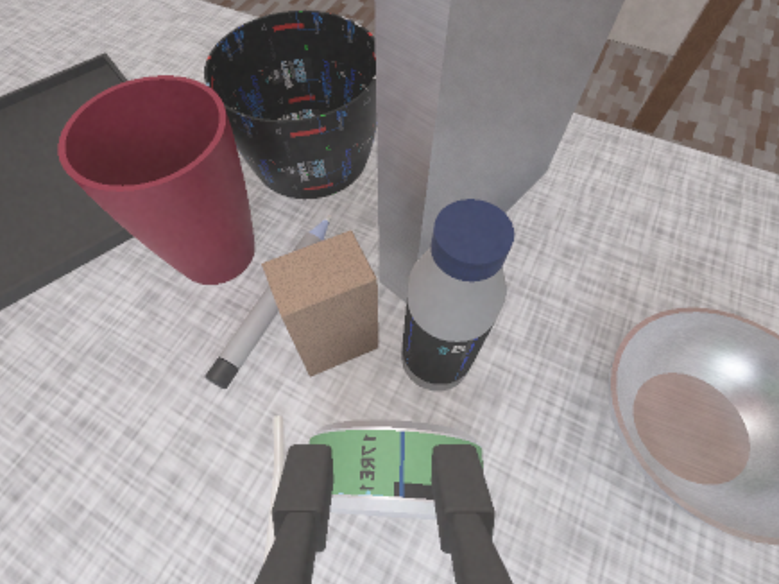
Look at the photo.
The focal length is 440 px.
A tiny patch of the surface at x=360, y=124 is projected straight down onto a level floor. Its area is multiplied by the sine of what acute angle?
approx. 4°

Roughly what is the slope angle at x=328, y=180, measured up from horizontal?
approx. 78°

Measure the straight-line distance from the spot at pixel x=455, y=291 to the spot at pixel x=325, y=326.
approx. 0.08 m

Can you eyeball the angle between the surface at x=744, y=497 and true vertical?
approx. 49°

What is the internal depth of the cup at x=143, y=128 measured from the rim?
approx. 0.11 m

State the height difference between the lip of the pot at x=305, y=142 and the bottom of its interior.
approx. 0.08 m

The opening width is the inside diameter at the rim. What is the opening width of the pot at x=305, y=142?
approx. 0.12 m

